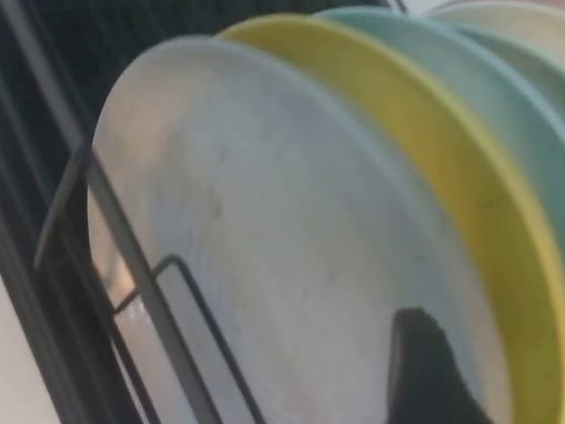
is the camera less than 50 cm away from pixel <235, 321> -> yes
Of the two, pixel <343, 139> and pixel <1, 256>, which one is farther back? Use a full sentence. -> Looking at pixel <343, 139> and pixel <1, 256>, the one further back is pixel <1, 256>.
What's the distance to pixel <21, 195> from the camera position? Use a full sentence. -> The distance from the camera to pixel <21, 195> is 28.8 cm.
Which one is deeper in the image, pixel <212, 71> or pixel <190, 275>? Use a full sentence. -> Comparing pixel <190, 275> with pixel <212, 71>, the object at greater depth is pixel <190, 275>.
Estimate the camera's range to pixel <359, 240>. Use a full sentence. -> From the viewpoint of this photo, pixel <359, 240> is 17.4 cm away.
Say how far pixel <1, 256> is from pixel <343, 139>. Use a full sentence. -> A straight line from pixel <1, 256> to pixel <343, 139> would be 18.9 cm long.
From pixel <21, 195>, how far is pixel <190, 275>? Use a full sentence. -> The segment joining pixel <21, 195> and pixel <190, 275> has a length of 9.9 cm.
